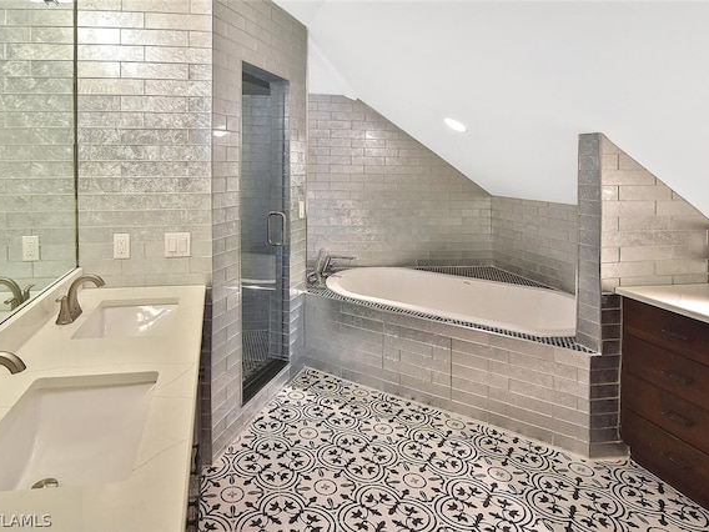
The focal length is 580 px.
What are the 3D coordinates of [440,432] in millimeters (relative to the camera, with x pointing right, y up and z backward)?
(460, -895, -3086)

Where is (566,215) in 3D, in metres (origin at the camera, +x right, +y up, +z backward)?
(1.43, 0.34, -3.88)

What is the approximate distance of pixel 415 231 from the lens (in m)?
4.97

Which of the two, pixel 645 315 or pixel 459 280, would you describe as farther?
pixel 459 280

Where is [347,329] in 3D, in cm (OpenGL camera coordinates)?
(-5, -42, -383)

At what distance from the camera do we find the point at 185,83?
2.66 m

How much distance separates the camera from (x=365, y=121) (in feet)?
15.8

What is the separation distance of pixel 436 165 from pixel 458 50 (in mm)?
2264

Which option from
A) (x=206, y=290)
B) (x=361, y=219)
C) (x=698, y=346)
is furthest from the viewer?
(x=361, y=219)

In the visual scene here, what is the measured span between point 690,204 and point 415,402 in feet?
6.05

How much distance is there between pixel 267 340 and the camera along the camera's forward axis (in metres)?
3.76

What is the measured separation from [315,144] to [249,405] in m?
2.42

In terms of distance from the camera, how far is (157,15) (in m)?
2.63

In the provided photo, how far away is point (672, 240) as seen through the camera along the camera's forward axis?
2761 millimetres

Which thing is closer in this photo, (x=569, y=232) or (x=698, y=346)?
(x=698, y=346)

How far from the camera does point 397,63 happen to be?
3286 millimetres

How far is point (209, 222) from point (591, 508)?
6.83 ft

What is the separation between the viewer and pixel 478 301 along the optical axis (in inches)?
171

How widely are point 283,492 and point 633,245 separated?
1974 mm

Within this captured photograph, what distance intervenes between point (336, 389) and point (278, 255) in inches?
37.5

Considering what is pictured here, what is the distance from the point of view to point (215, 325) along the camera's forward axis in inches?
112

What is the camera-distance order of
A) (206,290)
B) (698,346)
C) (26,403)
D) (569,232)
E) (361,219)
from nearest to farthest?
(26,403) < (698,346) < (206,290) < (569,232) < (361,219)

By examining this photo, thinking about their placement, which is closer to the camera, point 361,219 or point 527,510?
point 527,510
